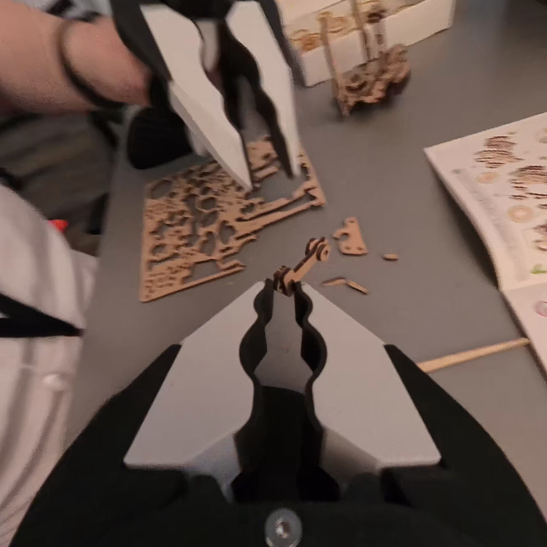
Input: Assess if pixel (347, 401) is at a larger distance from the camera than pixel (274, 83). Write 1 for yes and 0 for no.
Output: 0
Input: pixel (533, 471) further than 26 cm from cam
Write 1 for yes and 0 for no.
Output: 0
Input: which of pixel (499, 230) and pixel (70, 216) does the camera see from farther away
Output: pixel (70, 216)
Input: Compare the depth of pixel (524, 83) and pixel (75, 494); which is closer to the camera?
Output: pixel (75, 494)
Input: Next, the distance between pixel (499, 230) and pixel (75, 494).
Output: 24.5 cm
